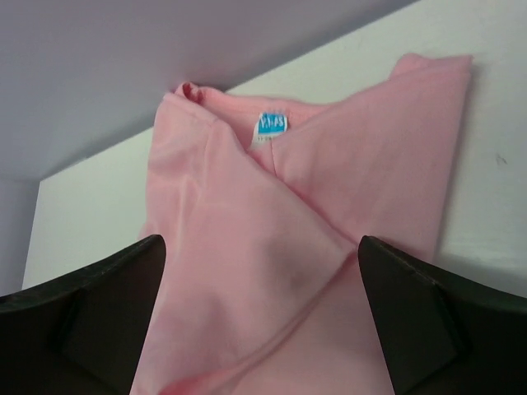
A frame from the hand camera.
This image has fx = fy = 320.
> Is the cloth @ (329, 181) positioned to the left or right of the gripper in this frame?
Right!
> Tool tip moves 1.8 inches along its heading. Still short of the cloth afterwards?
No
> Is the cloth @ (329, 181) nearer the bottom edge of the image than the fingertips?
No
